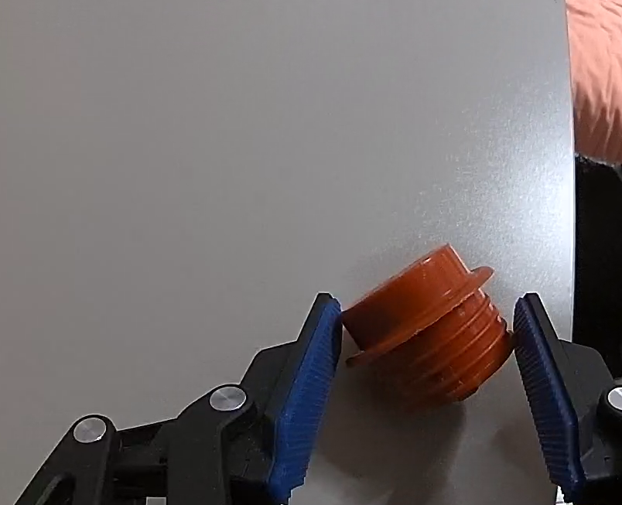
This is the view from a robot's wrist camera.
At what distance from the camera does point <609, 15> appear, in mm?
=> 691 mm.
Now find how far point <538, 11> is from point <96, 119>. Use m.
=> 0.236 m.
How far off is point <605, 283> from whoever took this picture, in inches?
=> 13.7 in.
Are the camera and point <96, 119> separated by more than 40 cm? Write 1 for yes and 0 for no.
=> 0
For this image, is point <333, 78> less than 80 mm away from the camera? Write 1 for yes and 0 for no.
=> 0
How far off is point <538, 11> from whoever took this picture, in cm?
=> 22.2 cm.
